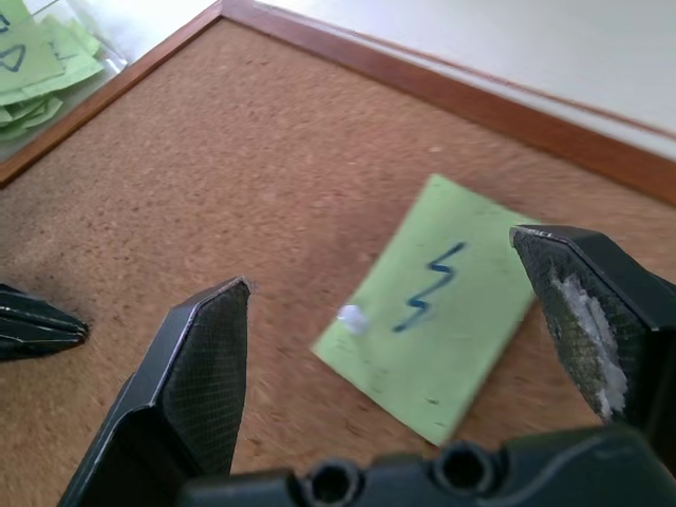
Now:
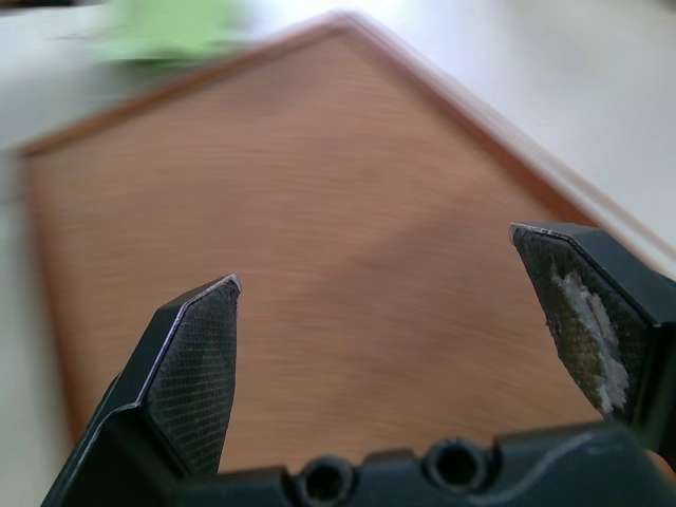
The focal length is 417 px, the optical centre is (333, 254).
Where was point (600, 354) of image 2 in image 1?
on the gripper
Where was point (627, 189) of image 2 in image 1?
[644, 94]
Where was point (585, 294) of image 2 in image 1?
on the gripper
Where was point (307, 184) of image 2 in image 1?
[220, 223]
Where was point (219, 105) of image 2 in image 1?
[82, 153]
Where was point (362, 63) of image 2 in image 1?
[253, 44]
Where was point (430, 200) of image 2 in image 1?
[393, 192]
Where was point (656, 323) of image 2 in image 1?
on the gripper
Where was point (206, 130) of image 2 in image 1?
[71, 192]
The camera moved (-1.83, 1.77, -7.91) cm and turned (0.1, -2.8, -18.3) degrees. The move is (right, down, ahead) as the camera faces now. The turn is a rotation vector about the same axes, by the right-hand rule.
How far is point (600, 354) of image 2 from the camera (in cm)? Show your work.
In image 1: it moves with the camera, so can't triangulate
Depth ≈ 7.1 cm
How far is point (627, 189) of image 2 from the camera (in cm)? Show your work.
In image 1: (644, 94)
Lens distortion: small
With the camera's turn undone = (644, 94) rotated by (-0.1, 2.8, 18.3) degrees = (713, 202)
Disparity in x = 713 - 627 = 86 px
Pixels from centre = 713 - 333 = 380 px
Depth = (focal length · move right - pixels from centre · move ahead) / disparity = (417 · (-1.83) - 380 · (-7.91)) / 86 = (-763.11 - (-3005.8)) / 86 = 2242.69 / 86 = 26.1 cm
